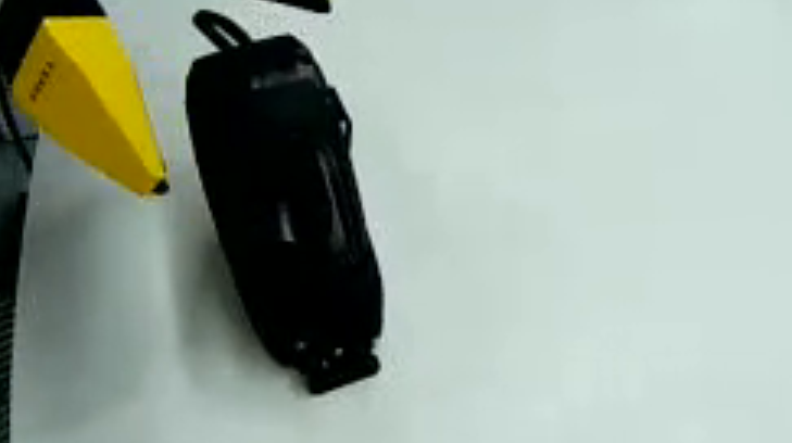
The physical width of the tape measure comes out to four centimetres.
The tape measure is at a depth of nineteen centimetres.
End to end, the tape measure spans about eleven centimetres.
